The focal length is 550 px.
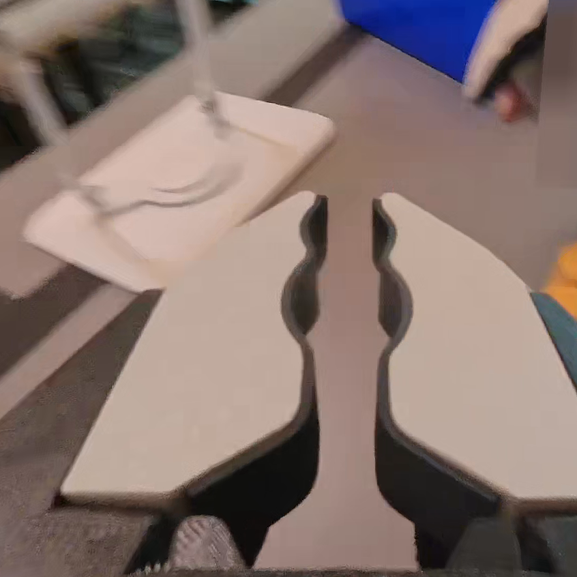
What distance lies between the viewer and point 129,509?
6.7 cm

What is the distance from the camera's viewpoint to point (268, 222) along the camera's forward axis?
0.371 ft

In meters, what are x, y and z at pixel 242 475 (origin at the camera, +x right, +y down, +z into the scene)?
(-0.005, 0.022, 0.069)

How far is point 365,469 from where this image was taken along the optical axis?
0.28 metres

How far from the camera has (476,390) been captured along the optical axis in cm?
7.5

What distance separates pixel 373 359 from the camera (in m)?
0.31

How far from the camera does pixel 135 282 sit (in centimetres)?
39.2

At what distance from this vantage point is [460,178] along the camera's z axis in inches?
15.53

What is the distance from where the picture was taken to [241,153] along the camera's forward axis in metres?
0.47

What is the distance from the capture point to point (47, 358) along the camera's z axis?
1.213 feet
